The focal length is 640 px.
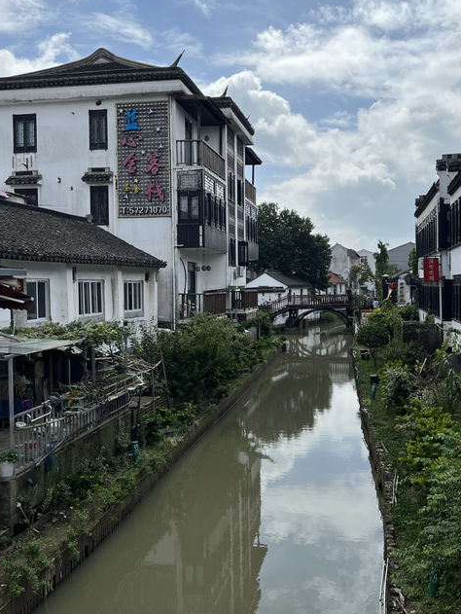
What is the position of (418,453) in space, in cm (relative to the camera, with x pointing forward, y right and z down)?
(1180, 348, 272)

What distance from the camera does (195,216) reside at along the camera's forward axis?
2697 centimetres

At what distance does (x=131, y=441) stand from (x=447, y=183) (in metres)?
18.6

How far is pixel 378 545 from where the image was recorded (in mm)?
11768

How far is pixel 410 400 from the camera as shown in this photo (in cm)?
1642

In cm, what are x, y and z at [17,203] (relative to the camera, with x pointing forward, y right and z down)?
(2049, -676, -327)

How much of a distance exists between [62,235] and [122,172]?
754cm

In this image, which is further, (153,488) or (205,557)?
(153,488)

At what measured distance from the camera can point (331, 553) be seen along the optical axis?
37.9 ft

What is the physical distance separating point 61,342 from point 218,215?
19.2 m

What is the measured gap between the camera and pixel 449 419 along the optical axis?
12.4m

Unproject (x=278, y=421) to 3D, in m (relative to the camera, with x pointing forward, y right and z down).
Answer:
(23.01, 1.73, 4.11)

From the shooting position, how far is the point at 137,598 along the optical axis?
10.2 metres

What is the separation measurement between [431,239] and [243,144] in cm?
1292

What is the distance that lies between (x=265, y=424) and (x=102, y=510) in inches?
446

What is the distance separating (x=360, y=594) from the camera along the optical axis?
32.8ft

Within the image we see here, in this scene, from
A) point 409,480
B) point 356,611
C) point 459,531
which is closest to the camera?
point 459,531

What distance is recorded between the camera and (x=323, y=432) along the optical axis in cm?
2144

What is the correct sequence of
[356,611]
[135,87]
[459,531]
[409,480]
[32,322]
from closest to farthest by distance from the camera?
[459,531] → [356,611] → [409,480] → [32,322] → [135,87]

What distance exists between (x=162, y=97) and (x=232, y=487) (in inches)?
679

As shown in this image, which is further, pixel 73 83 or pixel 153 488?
pixel 73 83

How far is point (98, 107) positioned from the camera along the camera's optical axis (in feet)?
89.4

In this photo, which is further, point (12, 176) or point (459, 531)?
point (12, 176)
